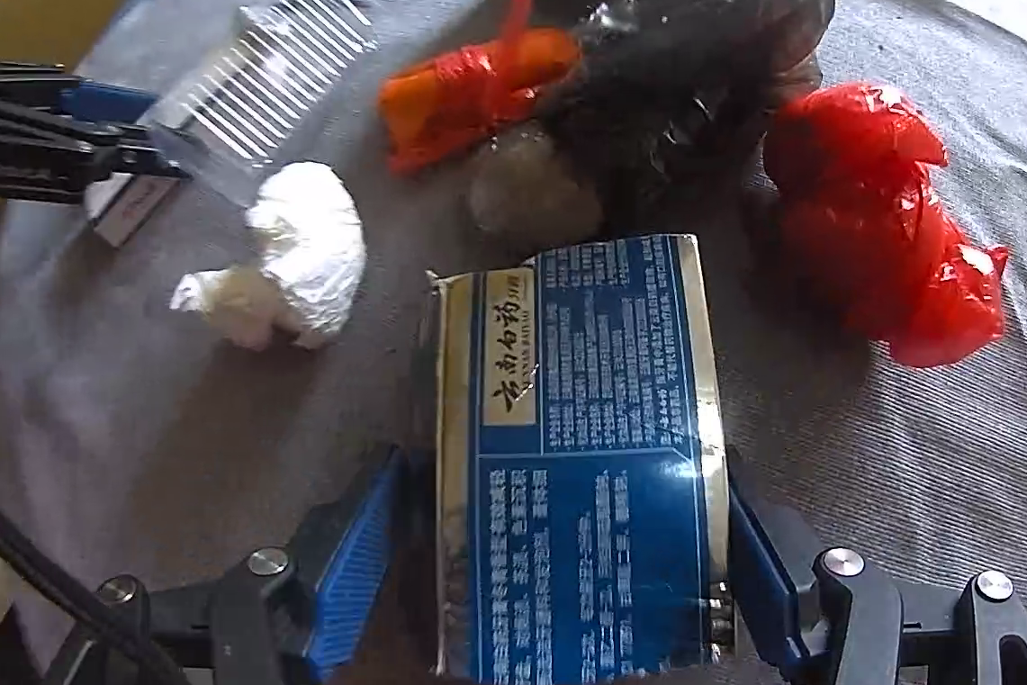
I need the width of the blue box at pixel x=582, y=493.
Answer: 5.3 cm
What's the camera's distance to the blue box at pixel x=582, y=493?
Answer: 9.3 cm
